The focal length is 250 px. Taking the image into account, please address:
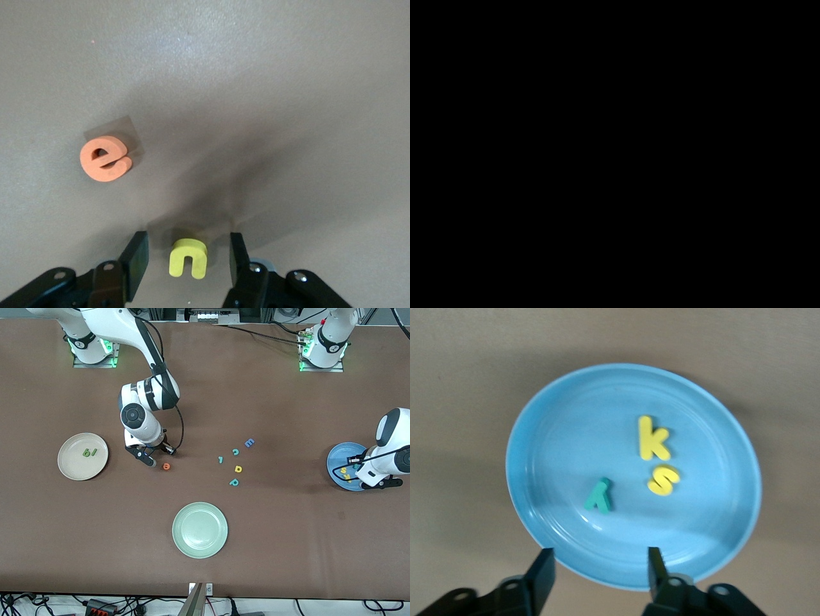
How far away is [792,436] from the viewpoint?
171 millimetres

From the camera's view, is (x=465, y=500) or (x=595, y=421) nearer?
(x=595, y=421)

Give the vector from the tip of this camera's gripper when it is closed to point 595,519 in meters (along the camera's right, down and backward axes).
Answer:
(-0.009, -0.011, -0.066)

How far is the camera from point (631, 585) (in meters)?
0.233

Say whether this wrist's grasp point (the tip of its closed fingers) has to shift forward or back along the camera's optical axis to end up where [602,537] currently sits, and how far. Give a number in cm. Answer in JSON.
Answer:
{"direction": "forward", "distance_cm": 7.2}

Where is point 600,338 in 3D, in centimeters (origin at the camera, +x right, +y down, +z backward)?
(-1.1, -8.7, -17.0)

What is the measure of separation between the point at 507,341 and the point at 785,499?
24.5 centimetres

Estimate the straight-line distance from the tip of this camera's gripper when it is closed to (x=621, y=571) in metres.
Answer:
0.085

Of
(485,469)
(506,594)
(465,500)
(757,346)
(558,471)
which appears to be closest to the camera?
(506,594)

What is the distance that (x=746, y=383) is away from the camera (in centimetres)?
16.3

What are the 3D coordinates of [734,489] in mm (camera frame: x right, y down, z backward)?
(87, 19, -184)

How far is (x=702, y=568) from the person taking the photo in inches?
8.21

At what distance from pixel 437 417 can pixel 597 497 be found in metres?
0.165

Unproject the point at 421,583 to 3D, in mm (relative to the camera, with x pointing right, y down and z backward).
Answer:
(-280, 170, -353)

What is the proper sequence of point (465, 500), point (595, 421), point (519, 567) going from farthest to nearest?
1. point (519, 567)
2. point (465, 500)
3. point (595, 421)

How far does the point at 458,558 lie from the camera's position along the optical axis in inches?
12.21

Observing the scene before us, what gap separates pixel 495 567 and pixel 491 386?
21.9cm

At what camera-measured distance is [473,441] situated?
229mm

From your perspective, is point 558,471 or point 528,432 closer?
point 528,432

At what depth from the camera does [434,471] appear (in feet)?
0.839

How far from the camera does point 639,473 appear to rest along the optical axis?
0.659ft

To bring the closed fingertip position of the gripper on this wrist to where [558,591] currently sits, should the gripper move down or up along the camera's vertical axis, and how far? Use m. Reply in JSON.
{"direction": "down", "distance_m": 0.089}

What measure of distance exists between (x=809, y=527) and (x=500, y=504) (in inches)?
11.09

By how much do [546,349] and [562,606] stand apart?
29.0 cm

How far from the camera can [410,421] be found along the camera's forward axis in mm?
235

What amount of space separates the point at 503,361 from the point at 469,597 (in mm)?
164

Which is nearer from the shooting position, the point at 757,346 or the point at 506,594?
the point at 506,594
